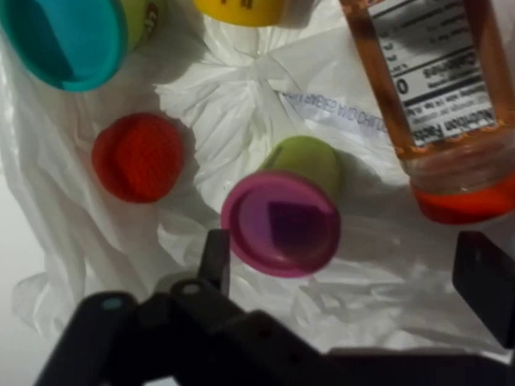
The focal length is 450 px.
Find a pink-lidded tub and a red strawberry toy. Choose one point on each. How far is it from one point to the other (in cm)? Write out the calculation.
Pink-lidded tub: pixel (282, 223), depth ≈ 17.8 cm
Red strawberry toy: pixel (139, 158), depth ≈ 21.5 cm
Difference in the image plane ≈ 7.1 cm
Depth difference = 21.5 - 17.8 = 3.7 cm
Distance = sqrt(difference in the image plane^2 + depth difference^2) = sqrt(7.1^2 + 3.7^2) = 8.0 cm
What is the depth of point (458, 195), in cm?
17.3
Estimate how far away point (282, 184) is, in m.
0.17
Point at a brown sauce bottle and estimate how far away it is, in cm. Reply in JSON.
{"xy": [434, 72], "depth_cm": 15.2}
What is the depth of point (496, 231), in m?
0.18
